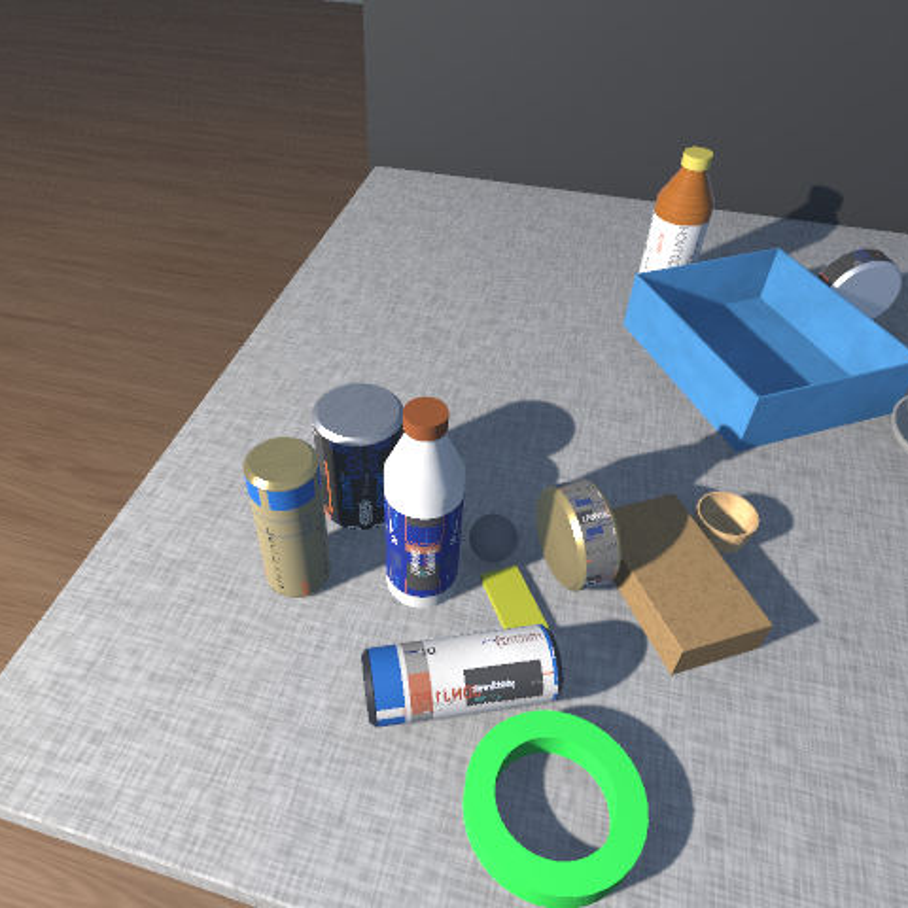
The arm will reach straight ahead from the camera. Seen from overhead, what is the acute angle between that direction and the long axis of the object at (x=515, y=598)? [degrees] 23
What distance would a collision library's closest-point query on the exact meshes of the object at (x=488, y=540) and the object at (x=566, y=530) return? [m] 0.02
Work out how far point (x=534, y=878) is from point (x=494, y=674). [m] 0.12
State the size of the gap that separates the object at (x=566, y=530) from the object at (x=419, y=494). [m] 0.07
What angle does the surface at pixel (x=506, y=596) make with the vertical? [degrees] 89
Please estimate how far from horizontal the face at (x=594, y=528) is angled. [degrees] 33
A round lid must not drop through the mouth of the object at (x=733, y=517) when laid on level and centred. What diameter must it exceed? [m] 0.05
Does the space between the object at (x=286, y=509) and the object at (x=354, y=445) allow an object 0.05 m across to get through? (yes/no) no
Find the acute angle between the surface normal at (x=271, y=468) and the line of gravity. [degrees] 0
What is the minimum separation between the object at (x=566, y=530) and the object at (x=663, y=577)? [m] 0.01
